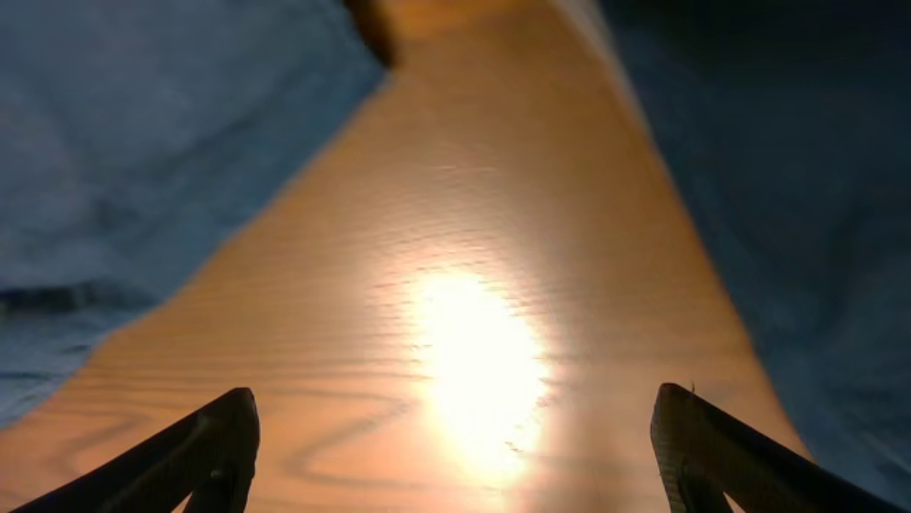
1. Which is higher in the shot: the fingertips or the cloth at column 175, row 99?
the cloth at column 175, row 99
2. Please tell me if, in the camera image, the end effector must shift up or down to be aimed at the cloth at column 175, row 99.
up
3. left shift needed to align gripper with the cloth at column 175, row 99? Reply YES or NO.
YES
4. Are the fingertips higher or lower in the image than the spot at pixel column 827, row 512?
higher
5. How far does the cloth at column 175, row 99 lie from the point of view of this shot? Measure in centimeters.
roughly 22.2cm
